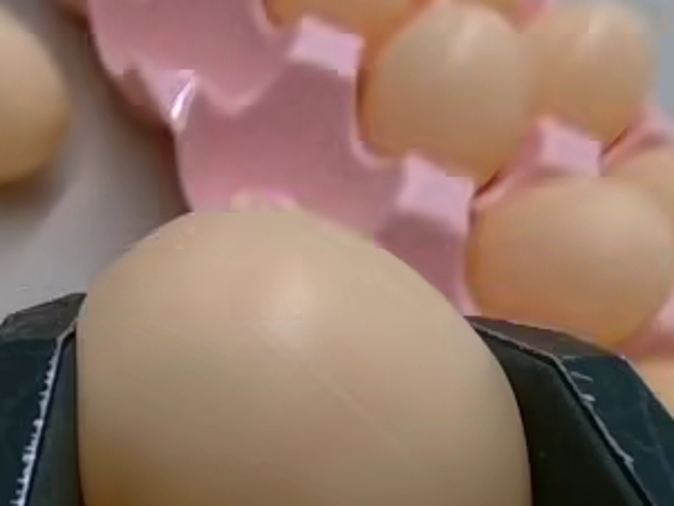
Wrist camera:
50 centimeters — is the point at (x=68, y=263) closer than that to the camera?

Yes.

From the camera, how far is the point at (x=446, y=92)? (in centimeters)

20.9 centimeters.

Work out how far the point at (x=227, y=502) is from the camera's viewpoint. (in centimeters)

7.3 centimeters.

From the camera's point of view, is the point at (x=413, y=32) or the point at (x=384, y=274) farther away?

The point at (x=413, y=32).

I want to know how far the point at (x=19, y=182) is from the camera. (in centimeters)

20.0 centimeters.

